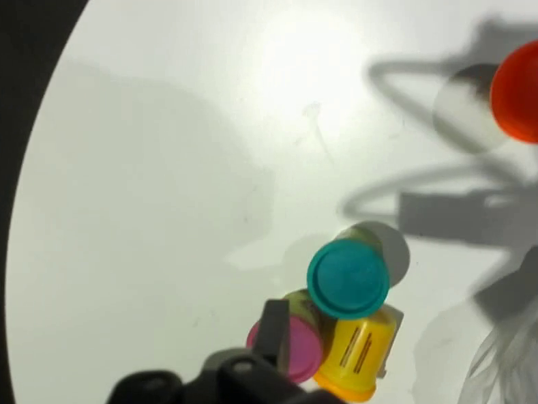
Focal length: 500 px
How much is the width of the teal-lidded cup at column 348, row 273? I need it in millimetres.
50 millimetres
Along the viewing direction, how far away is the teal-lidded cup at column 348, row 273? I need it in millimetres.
309 millimetres
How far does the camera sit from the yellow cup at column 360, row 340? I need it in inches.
13.1 inches
